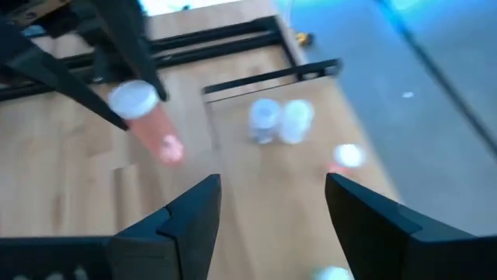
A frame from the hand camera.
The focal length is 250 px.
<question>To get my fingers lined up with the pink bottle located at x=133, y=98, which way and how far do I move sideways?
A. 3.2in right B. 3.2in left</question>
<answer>B</answer>
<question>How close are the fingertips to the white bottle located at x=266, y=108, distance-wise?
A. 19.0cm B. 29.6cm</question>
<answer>A</answer>
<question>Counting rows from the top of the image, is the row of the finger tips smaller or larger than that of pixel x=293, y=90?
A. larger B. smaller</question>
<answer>A</answer>
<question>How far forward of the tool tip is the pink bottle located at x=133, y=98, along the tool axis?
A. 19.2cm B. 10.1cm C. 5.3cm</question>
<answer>C</answer>
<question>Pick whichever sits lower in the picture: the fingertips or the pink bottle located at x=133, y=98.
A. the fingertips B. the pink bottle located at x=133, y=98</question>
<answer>A</answer>
